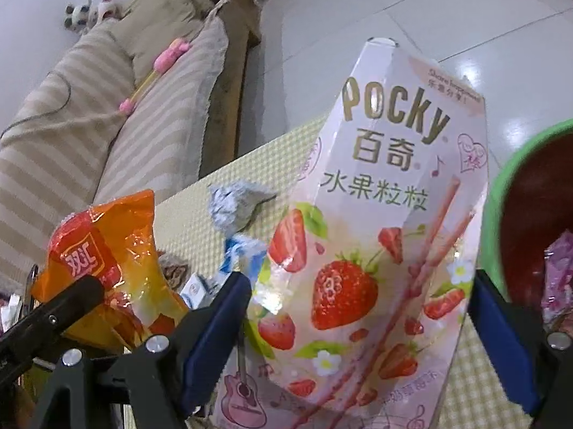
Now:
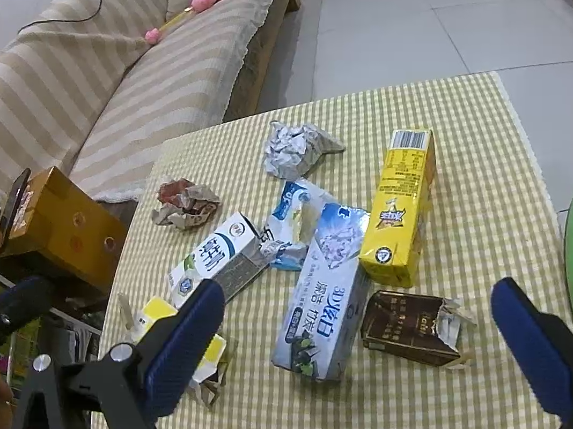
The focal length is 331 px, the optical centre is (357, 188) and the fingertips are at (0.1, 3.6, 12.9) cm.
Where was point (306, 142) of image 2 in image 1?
[235, 200]
